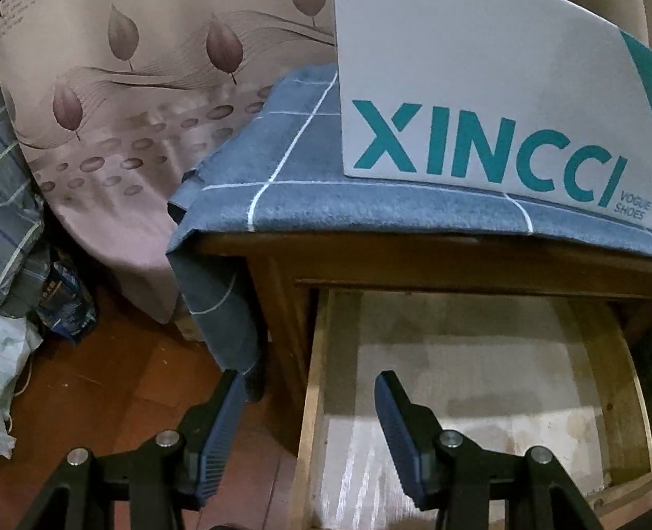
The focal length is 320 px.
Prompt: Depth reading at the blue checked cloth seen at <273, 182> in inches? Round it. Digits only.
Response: 6

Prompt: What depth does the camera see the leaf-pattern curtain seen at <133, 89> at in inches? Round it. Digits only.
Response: 15

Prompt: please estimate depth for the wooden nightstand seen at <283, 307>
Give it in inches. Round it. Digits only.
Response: 10

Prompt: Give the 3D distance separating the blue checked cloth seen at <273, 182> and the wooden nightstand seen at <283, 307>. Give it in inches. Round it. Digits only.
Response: 5

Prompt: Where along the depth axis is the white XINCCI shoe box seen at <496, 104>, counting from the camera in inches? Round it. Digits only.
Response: 5

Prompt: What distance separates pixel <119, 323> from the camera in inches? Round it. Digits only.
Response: 27

